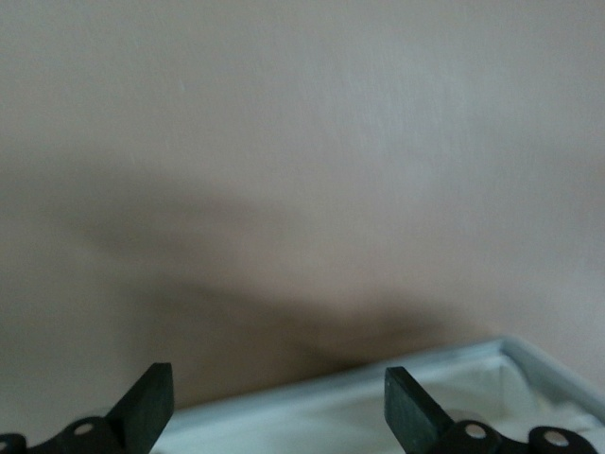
what depth is point (34, 286) at
[A] 15.4 centimeters
[B] 10.4 centimeters
[C] 7.1 centimeters
[D] 22.7 centimeters
[D]
What's the z-distance of point (110, 138) from the camera?
[A] 30.2 centimeters
[B] 15.0 centimeters
[C] 10.6 centimeters
[D] 21.3 centimeters
[D]
Order point (264, 288) and point (428, 416) by distance to the camera: which is closest?
[A] point (264, 288)
[B] point (428, 416)
[B]
What is the Euclidean distance between point (428, 416) and point (362, 171)?
[A] 7.2 centimeters
[B] 3.3 centimeters
[C] 1.5 centimeters
[D] 15.5 centimeters
[D]
